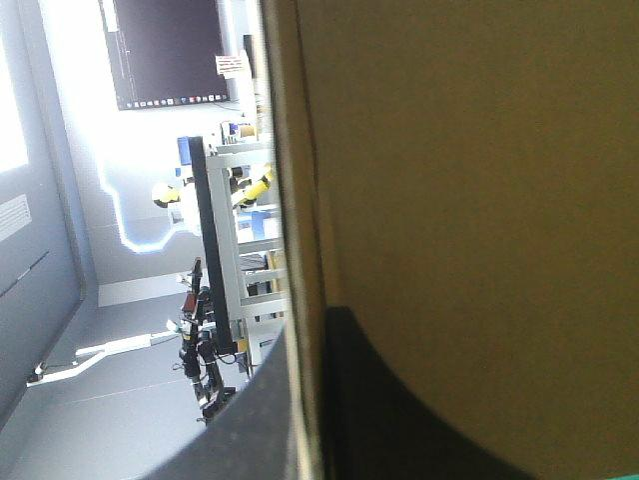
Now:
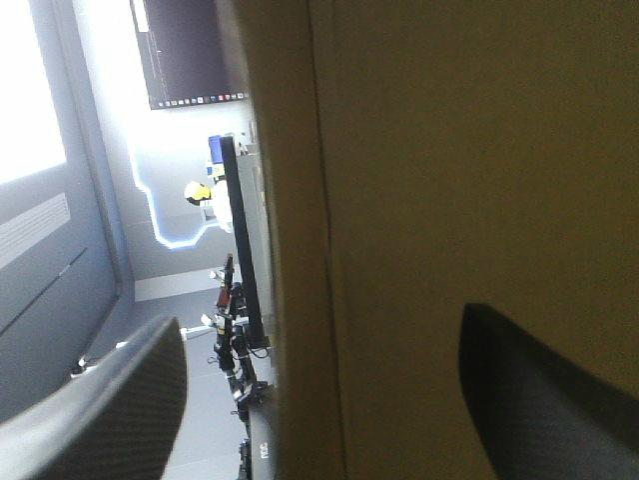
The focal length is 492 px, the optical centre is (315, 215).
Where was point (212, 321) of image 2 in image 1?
[177, 326]
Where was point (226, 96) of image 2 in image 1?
[196, 98]
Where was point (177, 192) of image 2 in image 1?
[144, 195]
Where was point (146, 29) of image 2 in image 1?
[115, 29]
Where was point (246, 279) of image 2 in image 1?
[213, 283]
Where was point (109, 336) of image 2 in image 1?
[69, 343]
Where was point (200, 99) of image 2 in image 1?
[170, 100]
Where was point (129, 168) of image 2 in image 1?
[94, 169]
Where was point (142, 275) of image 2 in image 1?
[106, 280]
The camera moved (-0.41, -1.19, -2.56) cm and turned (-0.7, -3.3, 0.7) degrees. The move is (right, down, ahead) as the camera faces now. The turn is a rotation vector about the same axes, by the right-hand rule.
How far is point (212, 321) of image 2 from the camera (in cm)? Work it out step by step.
Same point in image 1: (177, 326)
Lens distortion: small
Without the rotation = (177, 326) rotated by (0.7, 3.3, -0.7) degrees = (209, 320)
Shift in x = 209 − 212 = -3 px, too small to triangulate
Depth by eye ≈ 248.8 cm
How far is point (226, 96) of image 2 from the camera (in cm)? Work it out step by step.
Same point in image 1: (196, 98)
Lens distortion: small
Without the rotation = (196, 98) rotated by (0.7, 3.3, -0.7) degrees = (224, 94)
Shift in x = 224 − 226 = -2 px, too small to triangulate
Depth by eye ≈ 573.5 cm
